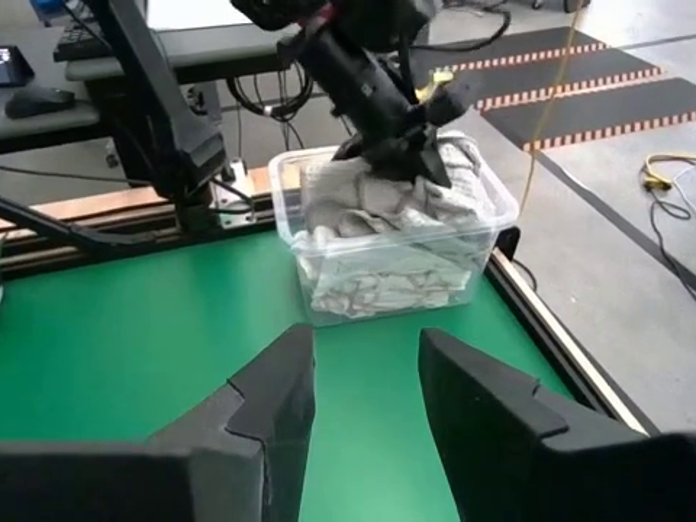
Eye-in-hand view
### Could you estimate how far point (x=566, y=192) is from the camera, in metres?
2.329 metres

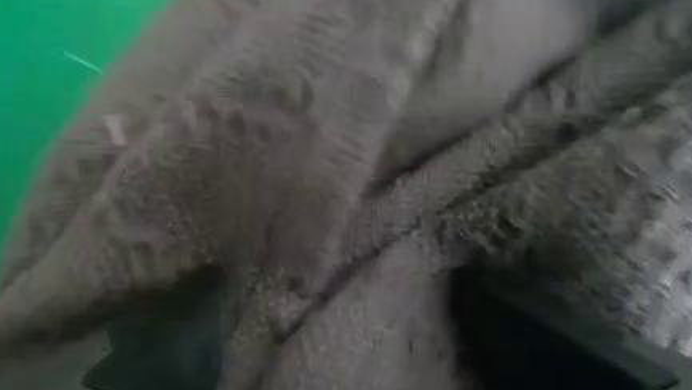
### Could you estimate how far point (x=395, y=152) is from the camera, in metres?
0.104 metres

